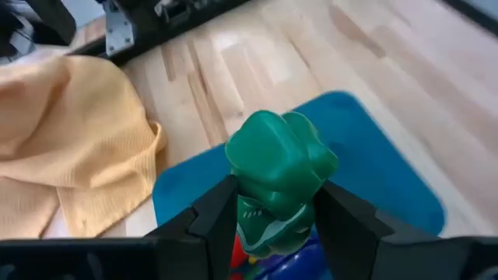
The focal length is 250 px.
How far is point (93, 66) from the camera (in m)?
0.40
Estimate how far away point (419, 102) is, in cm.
26.9
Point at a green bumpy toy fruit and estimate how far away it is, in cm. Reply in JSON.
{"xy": [282, 162], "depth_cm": 8.8}
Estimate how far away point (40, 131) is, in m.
0.34
